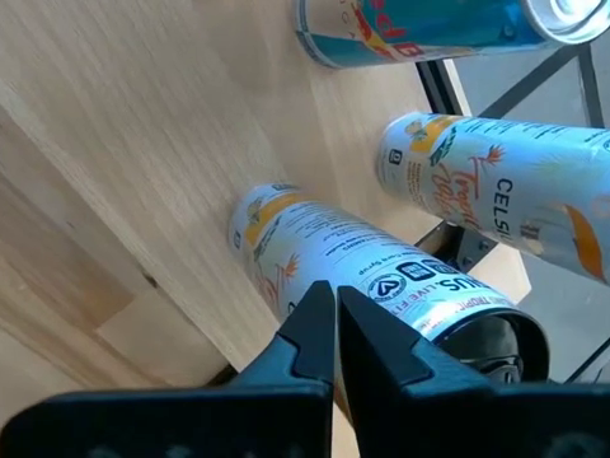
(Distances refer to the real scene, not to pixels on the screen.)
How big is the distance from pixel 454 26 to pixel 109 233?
21.6 centimetres

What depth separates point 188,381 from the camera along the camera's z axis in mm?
301

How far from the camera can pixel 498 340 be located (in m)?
0.113

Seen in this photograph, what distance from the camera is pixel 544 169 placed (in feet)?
0.519

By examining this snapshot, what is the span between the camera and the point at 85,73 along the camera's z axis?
18.3cm

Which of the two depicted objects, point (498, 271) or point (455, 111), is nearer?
point (455, 111)

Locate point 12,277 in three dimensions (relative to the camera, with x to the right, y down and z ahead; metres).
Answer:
(-0.167, 0.028, 0.234)

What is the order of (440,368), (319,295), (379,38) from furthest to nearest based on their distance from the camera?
1. (379,38)
2. (319,295)
3. (440,368)

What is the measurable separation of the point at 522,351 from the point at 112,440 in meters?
0.117

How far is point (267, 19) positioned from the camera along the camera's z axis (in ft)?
0.685

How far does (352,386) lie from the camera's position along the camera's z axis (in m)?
0.084

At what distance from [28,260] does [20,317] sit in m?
0.036

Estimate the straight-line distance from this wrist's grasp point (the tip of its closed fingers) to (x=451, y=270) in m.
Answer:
0.039

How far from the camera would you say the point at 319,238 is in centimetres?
15.5

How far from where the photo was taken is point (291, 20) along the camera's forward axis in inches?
8.43

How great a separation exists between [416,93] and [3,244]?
25.7 centimetres

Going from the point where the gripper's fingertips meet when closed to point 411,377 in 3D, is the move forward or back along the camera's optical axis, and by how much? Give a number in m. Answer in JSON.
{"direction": "back", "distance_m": 0.049}

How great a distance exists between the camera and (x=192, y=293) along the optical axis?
0.235 meters

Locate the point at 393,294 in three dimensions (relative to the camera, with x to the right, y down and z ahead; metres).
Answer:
(0.025, 0.019, 0.118)

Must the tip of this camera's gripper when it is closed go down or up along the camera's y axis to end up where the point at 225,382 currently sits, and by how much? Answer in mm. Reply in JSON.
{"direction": "down", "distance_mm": 97}

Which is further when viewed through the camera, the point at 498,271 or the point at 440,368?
the point at 498,271

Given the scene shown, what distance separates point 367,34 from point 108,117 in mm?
123

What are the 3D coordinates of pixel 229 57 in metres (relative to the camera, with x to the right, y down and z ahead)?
(-0.038, -0.086, 0.206)

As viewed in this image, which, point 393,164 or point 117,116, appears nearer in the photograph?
point 117,116

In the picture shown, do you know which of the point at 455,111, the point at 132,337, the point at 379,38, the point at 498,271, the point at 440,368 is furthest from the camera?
the point at 498,271

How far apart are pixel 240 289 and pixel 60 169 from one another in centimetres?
11.4

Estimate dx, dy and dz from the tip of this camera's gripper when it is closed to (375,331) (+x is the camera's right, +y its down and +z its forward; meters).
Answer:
(0.002, 0.000, -0.033)
